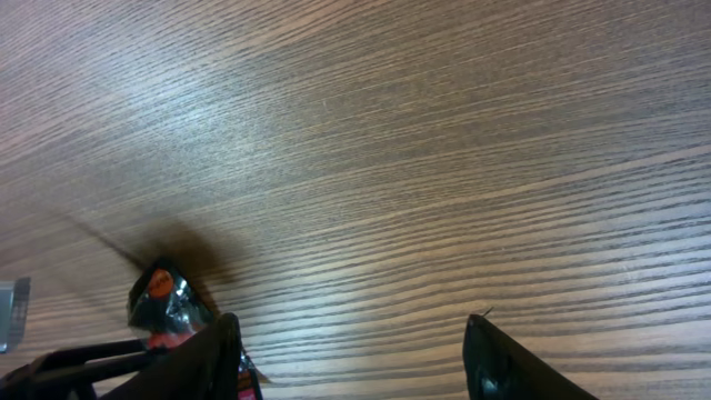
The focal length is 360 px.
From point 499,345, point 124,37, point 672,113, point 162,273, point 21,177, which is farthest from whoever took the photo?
point 21,177

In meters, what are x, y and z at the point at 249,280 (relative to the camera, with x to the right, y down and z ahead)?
(-0.078, 0.062, 0.275)

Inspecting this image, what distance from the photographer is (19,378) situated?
21.5 centimetres

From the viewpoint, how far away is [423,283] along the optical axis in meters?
0.244

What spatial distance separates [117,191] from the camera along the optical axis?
0.277 meters

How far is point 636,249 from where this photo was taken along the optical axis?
20.9 centimetres

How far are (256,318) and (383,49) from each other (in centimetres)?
21.7

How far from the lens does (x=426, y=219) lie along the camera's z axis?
0.231 m

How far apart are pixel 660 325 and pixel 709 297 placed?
29 mm

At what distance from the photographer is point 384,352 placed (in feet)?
0.877

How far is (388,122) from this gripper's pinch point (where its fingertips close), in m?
0.149

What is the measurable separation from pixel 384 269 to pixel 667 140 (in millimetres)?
175

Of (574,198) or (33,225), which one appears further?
(33,225)

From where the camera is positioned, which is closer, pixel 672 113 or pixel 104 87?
pixel 672 113

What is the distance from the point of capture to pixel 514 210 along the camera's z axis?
21.7 cm

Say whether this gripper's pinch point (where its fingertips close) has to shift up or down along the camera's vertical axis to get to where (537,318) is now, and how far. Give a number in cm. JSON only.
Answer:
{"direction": "down", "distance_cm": 4.3}

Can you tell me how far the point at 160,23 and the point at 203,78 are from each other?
4.3 centimetres

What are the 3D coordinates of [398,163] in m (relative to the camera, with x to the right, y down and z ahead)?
(0.029, -0.022, 0.224)

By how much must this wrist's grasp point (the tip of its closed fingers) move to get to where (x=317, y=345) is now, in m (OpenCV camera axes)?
(-0.027, 0.078, 0.184)

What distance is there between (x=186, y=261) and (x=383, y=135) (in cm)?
18.5

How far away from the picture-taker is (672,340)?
0.219m

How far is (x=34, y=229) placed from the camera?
1.009 feet

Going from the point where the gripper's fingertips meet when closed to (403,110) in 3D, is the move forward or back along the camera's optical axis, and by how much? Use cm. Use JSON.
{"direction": "forward", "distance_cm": 11.9}

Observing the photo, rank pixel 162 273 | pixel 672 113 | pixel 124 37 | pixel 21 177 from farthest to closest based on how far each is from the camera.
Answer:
pixel 21 177
pixel 162 273
pixel 124 37
pixel 672 113

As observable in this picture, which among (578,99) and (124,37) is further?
(124,37)

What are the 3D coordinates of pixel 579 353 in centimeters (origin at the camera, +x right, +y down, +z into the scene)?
(15.0, 10.2, 23.5)

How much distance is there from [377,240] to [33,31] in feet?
0.924
